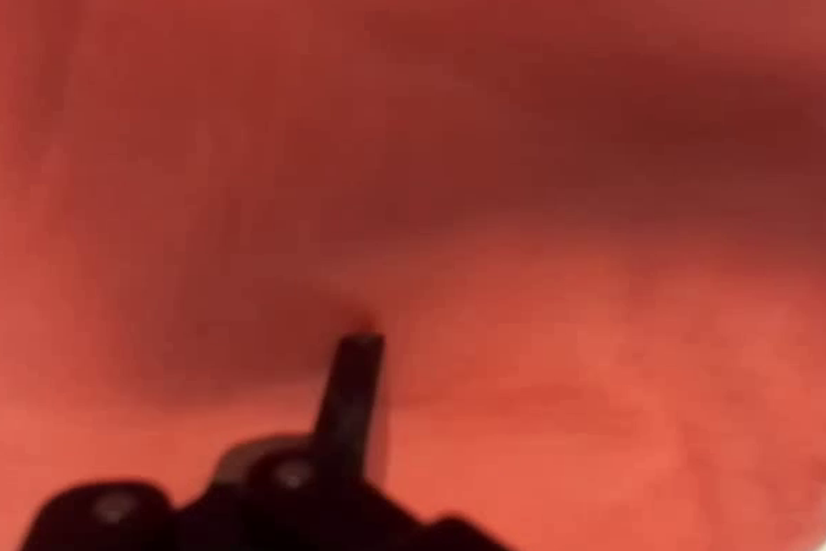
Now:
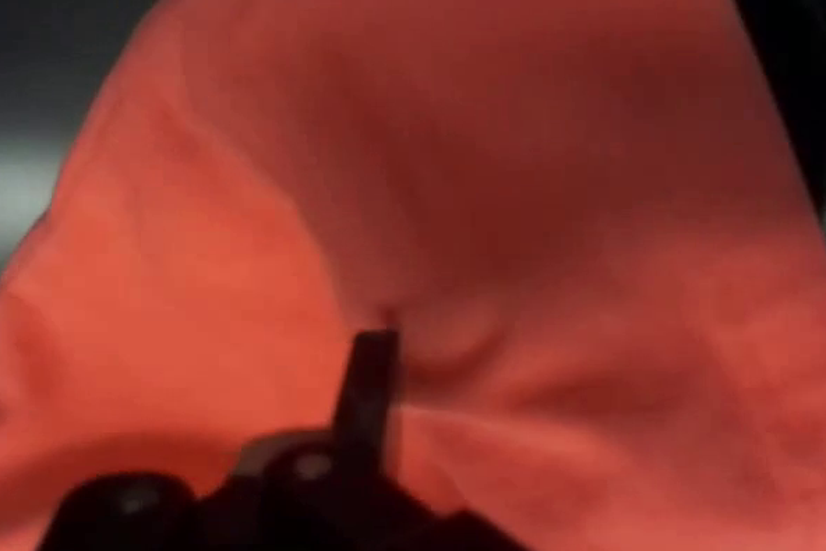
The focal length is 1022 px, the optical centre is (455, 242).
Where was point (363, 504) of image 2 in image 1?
on the gripper
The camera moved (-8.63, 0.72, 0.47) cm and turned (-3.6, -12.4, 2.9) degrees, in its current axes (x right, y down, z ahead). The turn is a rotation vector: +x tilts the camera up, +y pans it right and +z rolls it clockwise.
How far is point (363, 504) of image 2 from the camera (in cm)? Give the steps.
Same point in image 1: it moves with the camera, so can't triangulate
Depth by eye ≈ 11.0 cm
